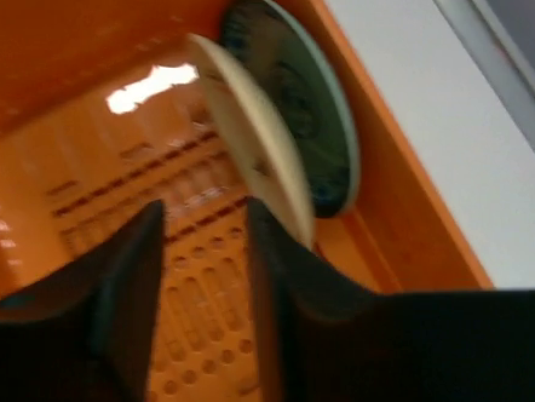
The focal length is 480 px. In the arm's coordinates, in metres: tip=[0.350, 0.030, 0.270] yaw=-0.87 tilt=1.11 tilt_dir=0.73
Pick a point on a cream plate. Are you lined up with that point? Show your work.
Cream plate: pixel (259, 131)
Going straight down, the gripper lands at: (230, 242)
Offset right in the picture: about 0.020 m
Offset up in the picture: about 0.044 m
Picture right, in the arm's axes = (cos(yaw), sin(yaw)) = (cos(-0.87), sin(-0.87)) = (0.645, -0.764)
Picture up, in the arm's axes = (-sin(yaw), cos(yaw)) = (0.764, 0.645)
Move = offset right * picture right + offset up * picture up = 0.020 * (0.645, -0.764) + 0.044 * (0.764, 0.645) = (0.047, 0.013) m
New position = tip + move = (0.350, 0.030) + (0.047, 0.013) = (0.397, 0.043) m
Distance to move = sqrt(0.047^2 + 0.013^2) = 0.049 m
Lined up (within 0.02 m)? 0.049 >= 0.02, so no
